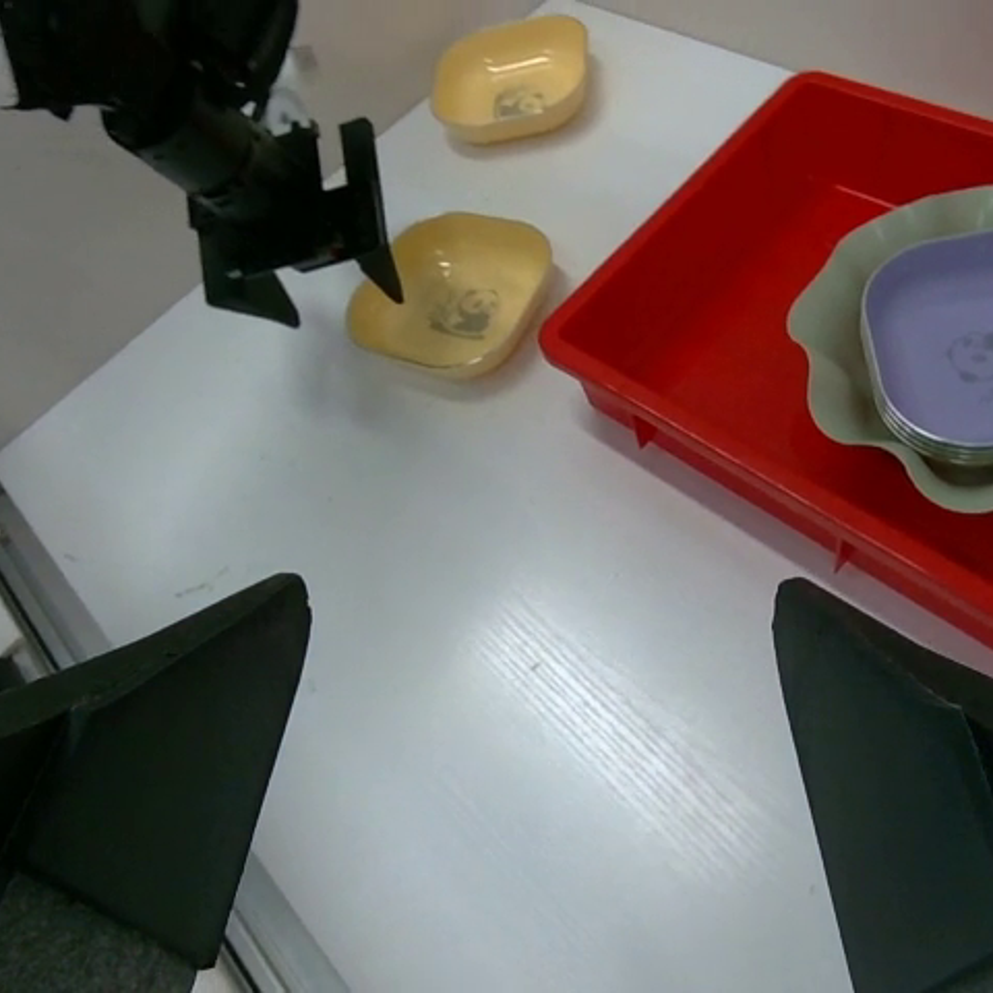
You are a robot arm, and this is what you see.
distance from fingertips to the bin at column 716, row 354? Tell me briefly. -> The distance separating the bin at column 716, row 354 from the fingertips is 430 mm.
